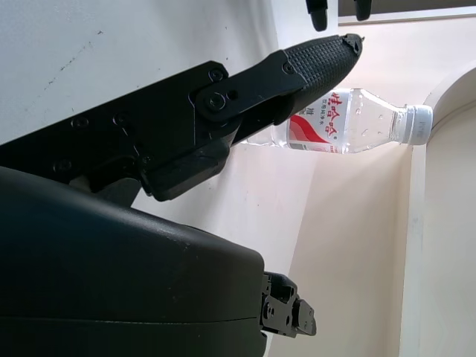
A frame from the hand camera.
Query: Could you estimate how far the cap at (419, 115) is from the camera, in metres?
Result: 0.237 m
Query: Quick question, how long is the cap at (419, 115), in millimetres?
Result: 33 mm
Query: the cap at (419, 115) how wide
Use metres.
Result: 0.020 m
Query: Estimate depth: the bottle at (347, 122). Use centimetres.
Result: 24.5 cm
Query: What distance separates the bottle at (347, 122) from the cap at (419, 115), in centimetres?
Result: 5.7 cm
